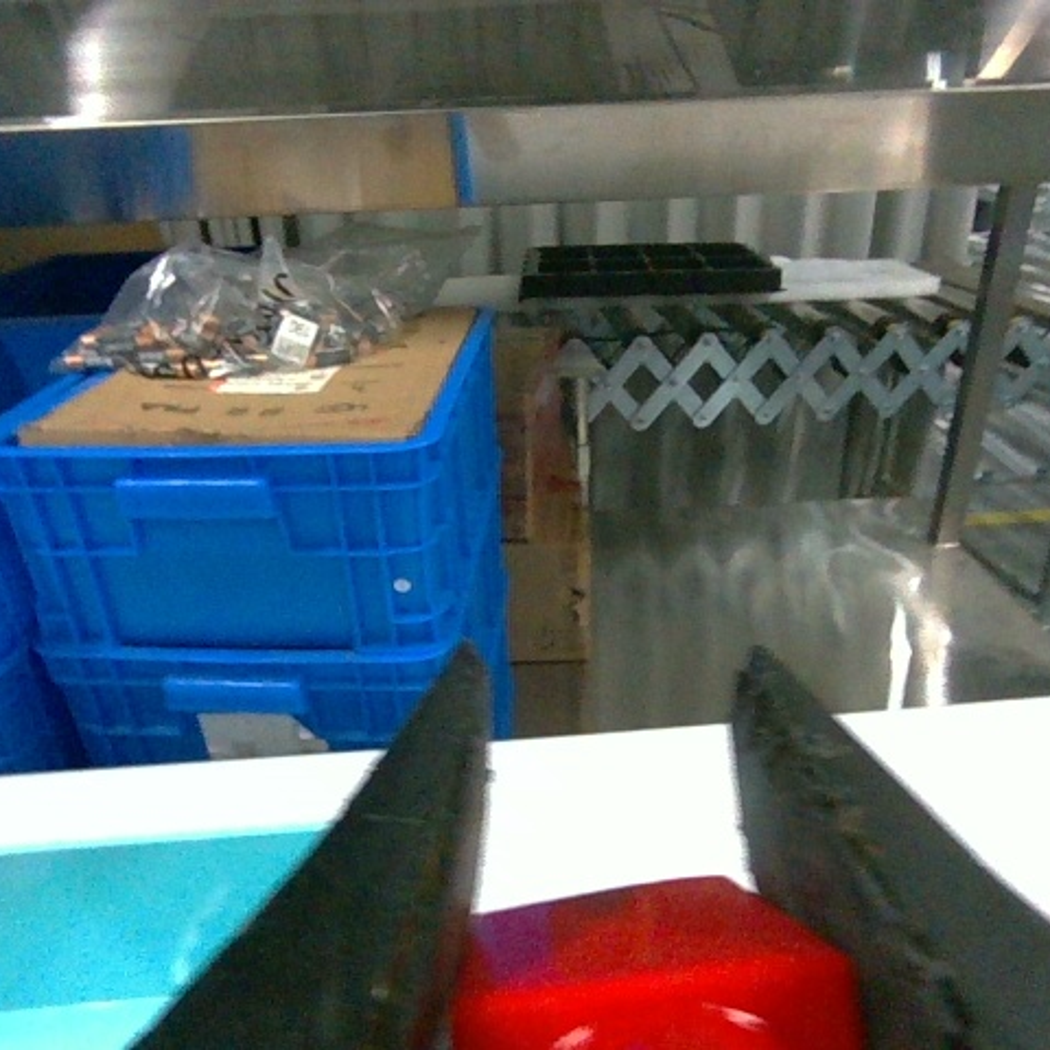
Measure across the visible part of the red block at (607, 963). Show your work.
Physical span: about 3.0 cm
Edges: (467, 963), (849, 963)
Span in pixels = 849 - 467 = 382 px
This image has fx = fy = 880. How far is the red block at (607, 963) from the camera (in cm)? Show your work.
Depth = focal length * physical span / span in pixels = 880 * 3.0 / 382 = 6.9 cm
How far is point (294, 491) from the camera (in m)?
0.575
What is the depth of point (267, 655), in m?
0.635
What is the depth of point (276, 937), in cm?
6.3
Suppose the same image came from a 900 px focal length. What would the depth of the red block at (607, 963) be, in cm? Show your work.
Depth = focal length * physical span / span in pixels = 900 * 3.0 / 382 = 7.1 cm
